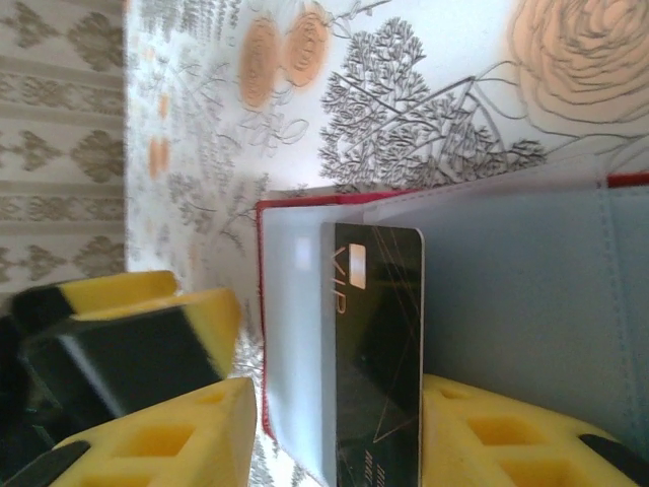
How far into the scene is the point at (154, 41), counting from the camera?
A. 232 mm B. 158 mm C. 339 mm
C
Measured from the camera, is the open red wallet @ (267, 304) farther than the black card @ (375, 336)?
A. Yes B. No
A
Which is further into the scene, the point at (354, 25) or the point at (522, 192)?
A. the point at (354, 25) B. the point at (522, 192)
A
Of the point at (21, 242) and the point at (602, 413), which sits deeper in the scene?
A. the point at (602, 413) B. the point at (21, 242)
B
The point at (90, 70) or the point at (610, 375), farther from camera?
A. the point at (90, 70) B. the point at (610, 375)
A
